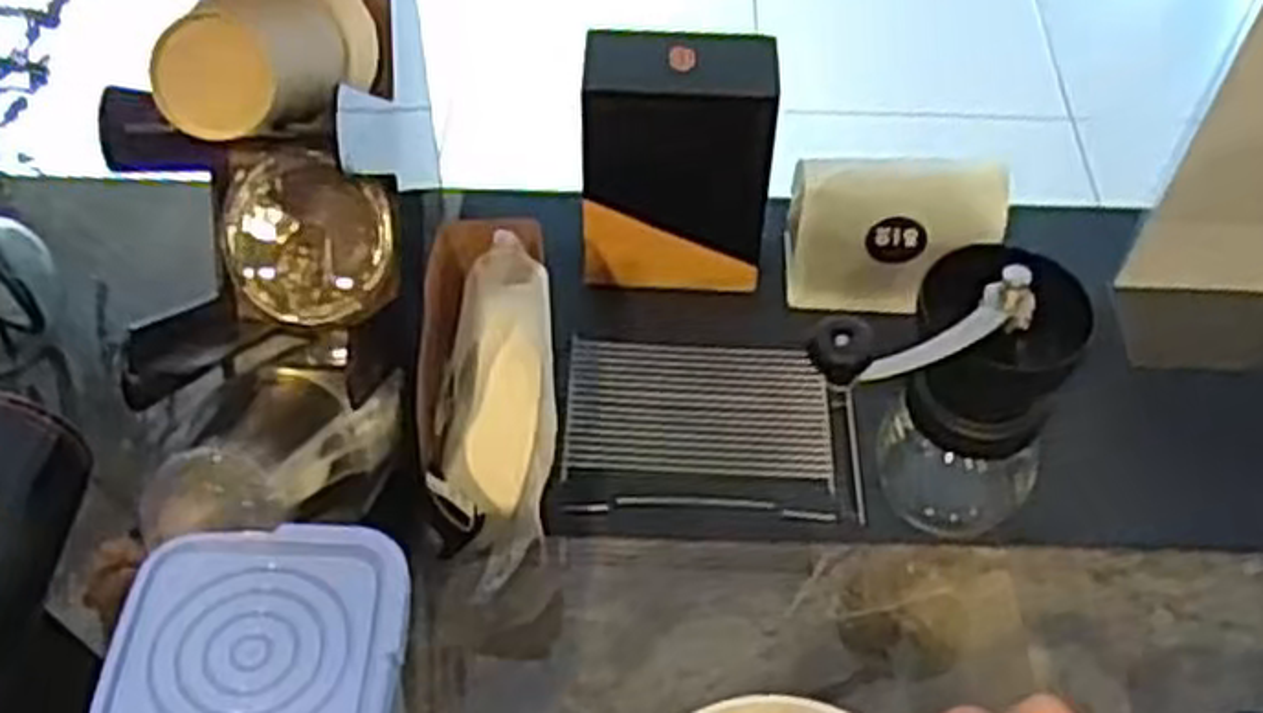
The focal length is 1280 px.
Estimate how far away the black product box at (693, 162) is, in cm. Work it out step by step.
Opposite edges: (679, 33), (681, 290)
True span ≈ 16.3 cm
Span in the image = √((681 - 679)² + (290 - 33)²) = 257 px
Distance from the camera = focal length × true span / span in the image = 1280 × 16.3 / 257 = 81.2 cm
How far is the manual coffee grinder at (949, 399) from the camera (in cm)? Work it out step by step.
Opposite edges: (876, 438), (1092, 323)
True span ≈ 12.8 cm
Span in the image = √((1092 - 876)² + (438 - 323)²) = 245 px
Distance from the camera = focal length × true span / span in the image = 1280 × 12.8 / 245 = 66.9 cm
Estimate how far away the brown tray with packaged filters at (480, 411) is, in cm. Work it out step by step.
Opposite edges: (485, 219), (485, 604)
True span ≈ 21.1 cm
Span in the image = 604 - 219 = 385 px
Distance from the camera = focal length × true span / span in the image = 1280 × 21.1 / 385 = 70.2 cm
